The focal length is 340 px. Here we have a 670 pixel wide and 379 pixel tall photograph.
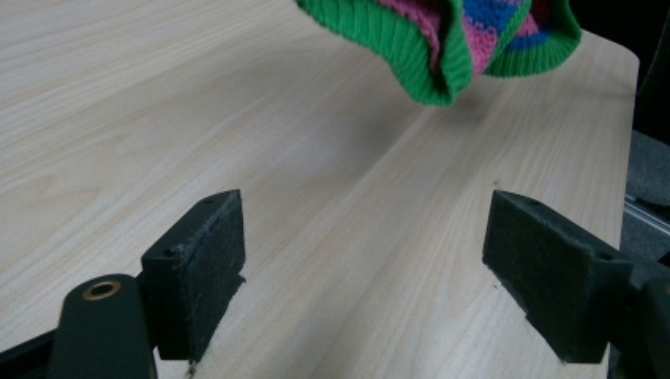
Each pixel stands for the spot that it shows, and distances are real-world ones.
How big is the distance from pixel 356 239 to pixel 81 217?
0.13 m

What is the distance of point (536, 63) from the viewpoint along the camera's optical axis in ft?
0.65

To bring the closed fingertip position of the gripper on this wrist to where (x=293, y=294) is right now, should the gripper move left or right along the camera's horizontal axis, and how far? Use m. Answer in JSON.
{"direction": "left", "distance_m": 0.028}

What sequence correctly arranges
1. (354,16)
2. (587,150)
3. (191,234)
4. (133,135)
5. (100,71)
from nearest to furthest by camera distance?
(191,234), (354,16), (133,135), (100,71), (587,150)

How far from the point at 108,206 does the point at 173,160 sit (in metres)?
0.04

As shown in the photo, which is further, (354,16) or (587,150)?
(587,150)

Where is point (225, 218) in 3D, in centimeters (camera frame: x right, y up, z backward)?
(-2.7, -0.7, -8.4)

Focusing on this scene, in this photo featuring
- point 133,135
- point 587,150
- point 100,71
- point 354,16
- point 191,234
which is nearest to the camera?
point 191,234

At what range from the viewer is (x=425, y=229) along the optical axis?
0.18 meters

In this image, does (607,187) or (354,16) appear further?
(607,187)

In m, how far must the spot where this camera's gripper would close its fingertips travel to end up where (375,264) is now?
0.06

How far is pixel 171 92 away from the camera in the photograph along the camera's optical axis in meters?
0.21

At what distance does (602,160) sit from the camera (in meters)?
0.24

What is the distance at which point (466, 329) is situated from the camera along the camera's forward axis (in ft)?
0.50

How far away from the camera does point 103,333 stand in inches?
2.13

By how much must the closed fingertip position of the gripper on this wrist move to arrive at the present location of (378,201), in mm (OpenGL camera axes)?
(14, 1, -74)

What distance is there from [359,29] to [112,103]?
155 mm

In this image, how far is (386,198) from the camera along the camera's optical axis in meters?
0.19

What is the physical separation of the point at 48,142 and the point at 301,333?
0.530 feet

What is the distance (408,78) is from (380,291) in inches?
3.75

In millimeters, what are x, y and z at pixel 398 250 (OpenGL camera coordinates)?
(32, -30, -171)

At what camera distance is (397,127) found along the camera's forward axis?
22.8 cm

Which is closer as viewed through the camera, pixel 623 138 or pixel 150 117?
pixel 150 117

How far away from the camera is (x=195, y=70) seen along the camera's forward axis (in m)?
0.23

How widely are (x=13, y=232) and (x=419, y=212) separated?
0.19 meters

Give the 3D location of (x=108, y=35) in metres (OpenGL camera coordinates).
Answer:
(-0.158, 0.108, -0.237)

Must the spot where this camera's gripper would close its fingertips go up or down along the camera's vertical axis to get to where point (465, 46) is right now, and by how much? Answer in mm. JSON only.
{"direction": "up", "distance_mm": 71}
